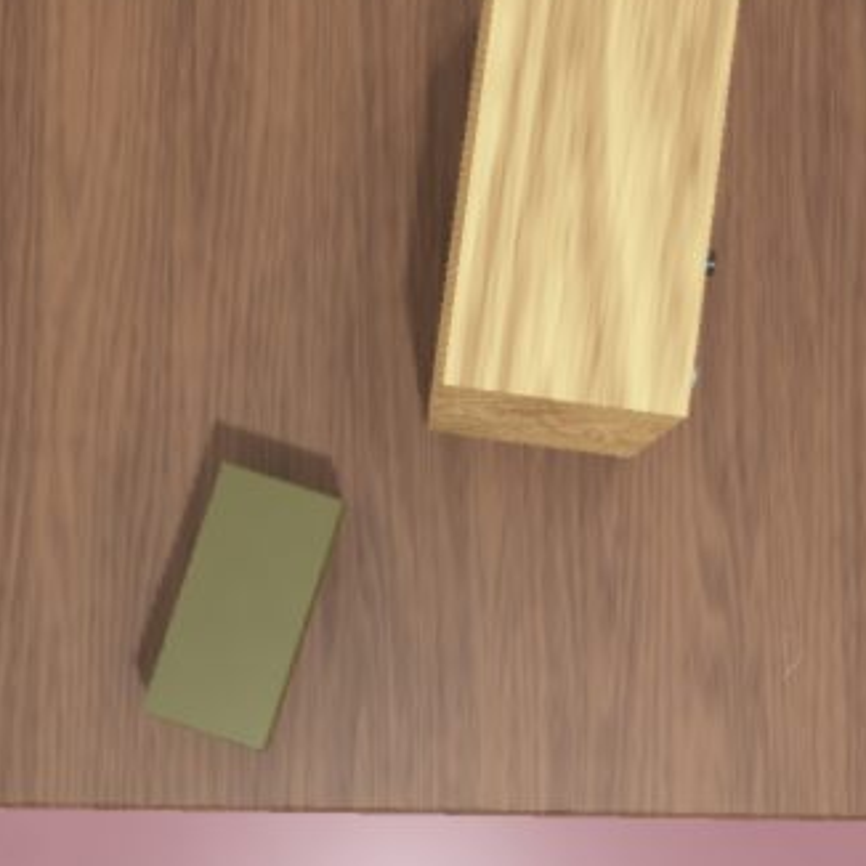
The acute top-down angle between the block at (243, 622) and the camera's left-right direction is 72 deg.
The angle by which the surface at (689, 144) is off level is 0 deg.
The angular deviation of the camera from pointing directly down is 7 deg.
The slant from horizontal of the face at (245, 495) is 0 deg.
